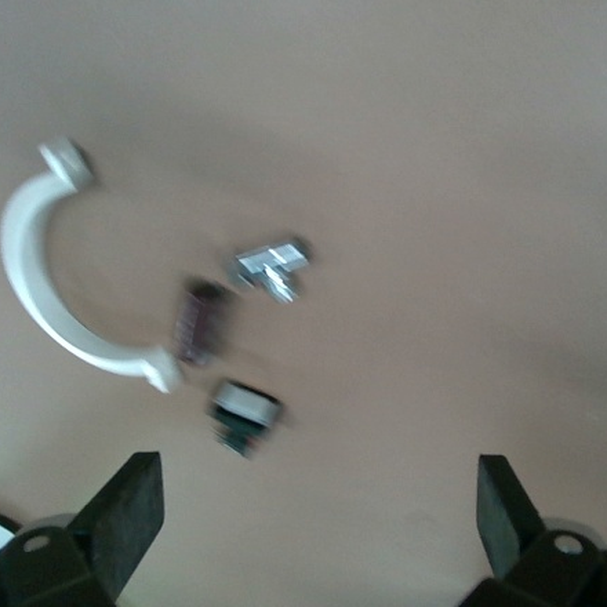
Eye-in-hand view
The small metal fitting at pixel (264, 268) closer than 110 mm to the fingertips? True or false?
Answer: False.
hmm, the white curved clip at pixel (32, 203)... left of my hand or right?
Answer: Left.
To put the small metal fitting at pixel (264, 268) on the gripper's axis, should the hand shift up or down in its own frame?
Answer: Up.
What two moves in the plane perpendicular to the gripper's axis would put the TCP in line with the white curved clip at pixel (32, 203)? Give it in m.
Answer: 0.225 m left and 0.100 m up.
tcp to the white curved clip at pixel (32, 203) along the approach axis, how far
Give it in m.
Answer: 0.234 m.
